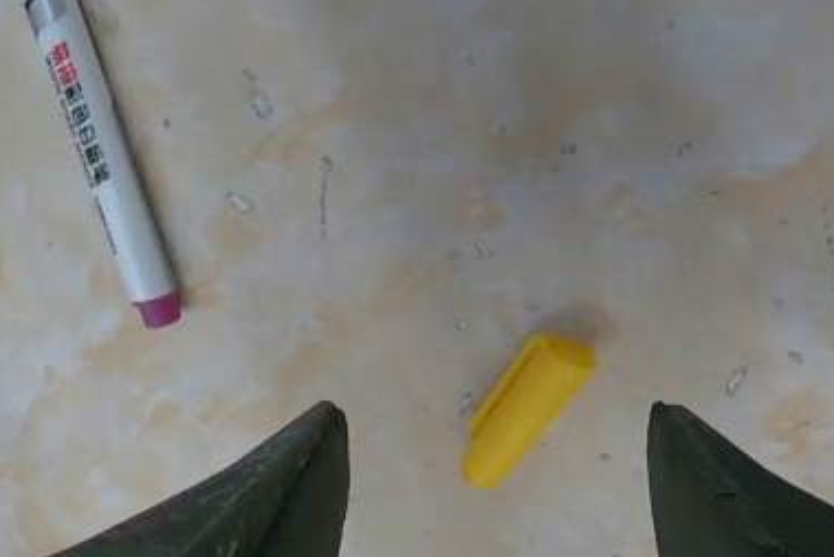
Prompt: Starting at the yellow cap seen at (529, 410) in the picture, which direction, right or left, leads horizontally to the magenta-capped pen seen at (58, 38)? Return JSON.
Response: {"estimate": "left"}

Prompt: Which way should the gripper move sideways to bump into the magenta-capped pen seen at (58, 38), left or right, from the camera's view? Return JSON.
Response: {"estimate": "left"}

